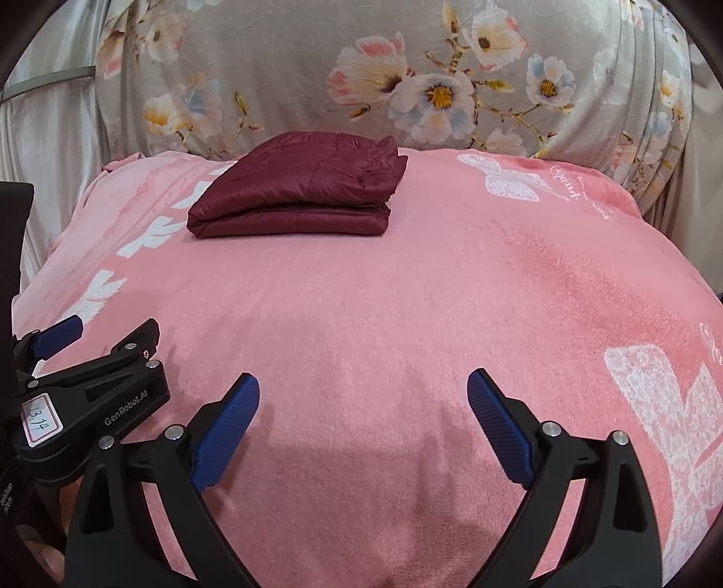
Question: Which is closer to the camera if you compare point [218, 144] and point [387, 154]?
Answer: point [387, 154]

Question: between point [373, 62] and point [177, 302] which is further from camera
Answer: point [373, 62]

Question: What distance separates point [177, 302] from point [373, 62] in meters?
Answer: 0.58

Question: Range to point [265, 413] in meters?
Answer: 0.14

